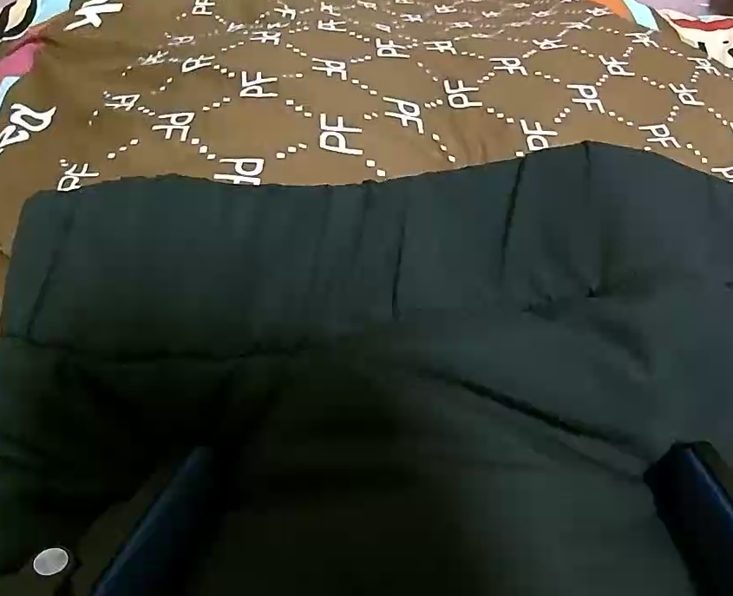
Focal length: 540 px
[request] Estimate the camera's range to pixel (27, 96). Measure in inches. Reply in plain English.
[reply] The z-distance from the camera to pixel (27, 96) is 17.4 in.
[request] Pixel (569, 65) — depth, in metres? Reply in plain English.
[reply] Measured from the camera, pixel (569, 65) is 0.415 m away.
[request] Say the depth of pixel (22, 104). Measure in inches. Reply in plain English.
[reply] From the viewpoint of this photo, pixel (22, 104) is 17.0 in away.
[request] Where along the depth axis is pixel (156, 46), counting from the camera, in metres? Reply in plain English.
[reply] The distance between the lens and pixel (156, 46) is 0.474 m.
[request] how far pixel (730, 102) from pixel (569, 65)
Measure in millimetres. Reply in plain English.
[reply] Straight-line distance, pixel (730, 102) to pixel (569, 65): 161 mm.
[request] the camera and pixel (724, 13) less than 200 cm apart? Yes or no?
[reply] Yes.
